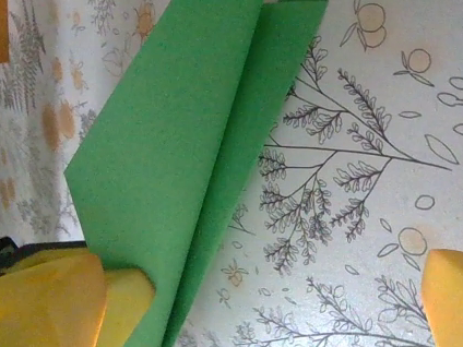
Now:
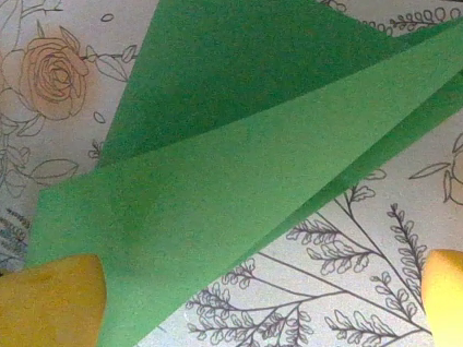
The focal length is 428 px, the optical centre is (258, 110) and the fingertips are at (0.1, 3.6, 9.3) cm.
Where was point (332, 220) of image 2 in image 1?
[311, 100]
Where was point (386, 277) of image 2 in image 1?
[355, 127]
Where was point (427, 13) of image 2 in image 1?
out of view
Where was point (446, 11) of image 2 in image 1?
out of view
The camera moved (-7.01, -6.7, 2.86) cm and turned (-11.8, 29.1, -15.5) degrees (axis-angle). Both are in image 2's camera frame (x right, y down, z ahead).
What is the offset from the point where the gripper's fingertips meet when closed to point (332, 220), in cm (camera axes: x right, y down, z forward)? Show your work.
Match in image 1: (311, 100)
Lens distortion: small
Corrected for the turn = (311, 100) rotated by (11.8, -29.1, 15.5) degrees = (99, -10)
Disparity in x = 99 − 332 = -233 px
Pixels from centre = 99 − 258 = -159 px
Depth = (focal length × move right − pixels from centre × move ahead) / disparity = (428 × (-7.01) − (-159) × 2.86) / (-233) = (-3000.28 − (-454.74)) / (-233) = -2545.54 / (-233) = 10.9 cm
Right of the camera = (x − centre x) × depth / focal length = (332 − 258) × 10.9 / 428 = 1.9 cm
Down from the camera = (y − centre y) × depth / focal length = (220 − 110) × 10.9 / 428 = 2.8 cm
Offset = (right, down, depth) − fingertips = (1.9, 2.8, 10.9) − (0.1, 3.6, 9.3) = (1.8, -0.8, 1.6) cm
Would the fingertips close on that exact spot? no
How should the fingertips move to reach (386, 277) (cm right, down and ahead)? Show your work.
Match in image 1: (355, 127)
Lens distortion: small
Corrected for the turn = (355, 127) rotated by (11.8, -29.1, 15.5) degrees = (139, 32)
Disparity in x = 139 − 386 = -247 px
Pixels from centre = 139 − 258 = -119 px
Depth = (focal length × move right − pixels from centre × move ahead) / disparity = (428 × (-7.01) − (-119) × 2.86) / (-247) = (-3000.28 − (-340.34)) / (-247) = -2659.94 / (-247) = 10.8 cm
Right of the camera = (x − centre x) × depth / focal length = (386 − 258) × 10.8 / 428 = 3.2 cm
Down from the camera = (y − centre y) × depth / focal length = (277 − 110) × 10.8 / 428 = 4.2 cm
Offset = (right, down, depth) − fingertips = (3.2, 4.2, 10.8) − (0.1, 3.6, 9.3) = (3.1, 0.6, 1.5) cm
Would the fingertips close on that exact spot? maybe
